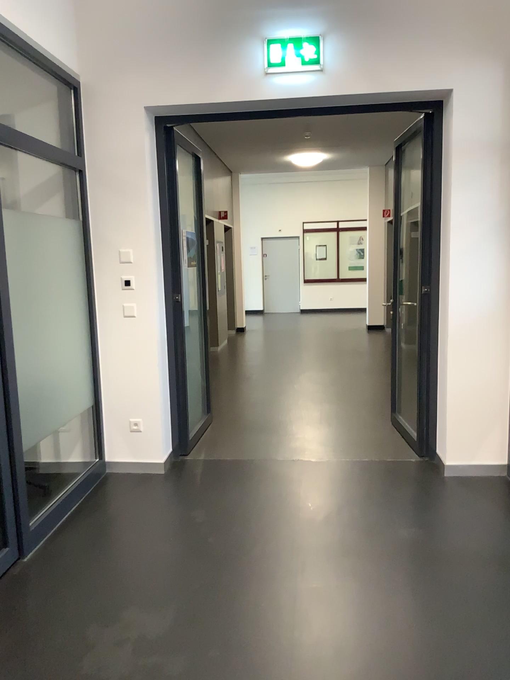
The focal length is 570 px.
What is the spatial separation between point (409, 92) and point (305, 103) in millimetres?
632

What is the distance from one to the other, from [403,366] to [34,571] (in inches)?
118

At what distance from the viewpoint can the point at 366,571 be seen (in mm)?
2656

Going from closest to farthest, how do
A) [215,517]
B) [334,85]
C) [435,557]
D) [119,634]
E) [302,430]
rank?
[119,634] < [435,557] < [215,517] < [334,85] < [302,430]

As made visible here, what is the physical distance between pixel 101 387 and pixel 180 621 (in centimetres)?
196

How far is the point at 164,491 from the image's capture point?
142 inches

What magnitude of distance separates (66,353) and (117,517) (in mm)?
1216

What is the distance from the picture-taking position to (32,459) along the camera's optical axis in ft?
12.9

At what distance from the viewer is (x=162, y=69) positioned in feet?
11.8

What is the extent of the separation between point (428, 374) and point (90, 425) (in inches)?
94.3

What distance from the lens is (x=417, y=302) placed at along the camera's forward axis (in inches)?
162

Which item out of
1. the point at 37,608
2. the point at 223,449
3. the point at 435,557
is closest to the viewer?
the point at 37,608

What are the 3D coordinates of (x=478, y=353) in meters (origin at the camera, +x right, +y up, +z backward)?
(1.41, -0.10, -3.60)

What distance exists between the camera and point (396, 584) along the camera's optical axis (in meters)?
2.54

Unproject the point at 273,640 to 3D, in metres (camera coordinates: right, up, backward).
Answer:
(0.07, -1.17, -2.20)

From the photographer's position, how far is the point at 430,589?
250cm

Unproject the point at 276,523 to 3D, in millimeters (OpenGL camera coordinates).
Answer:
(112, -1029, -3152)

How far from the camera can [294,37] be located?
346cm

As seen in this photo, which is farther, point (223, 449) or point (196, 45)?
point (223, 449)

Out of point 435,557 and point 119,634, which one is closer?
point 119,634

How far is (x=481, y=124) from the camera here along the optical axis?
3449mm

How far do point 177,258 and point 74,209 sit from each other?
75cm

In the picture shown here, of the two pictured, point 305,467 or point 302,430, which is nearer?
point 305,467
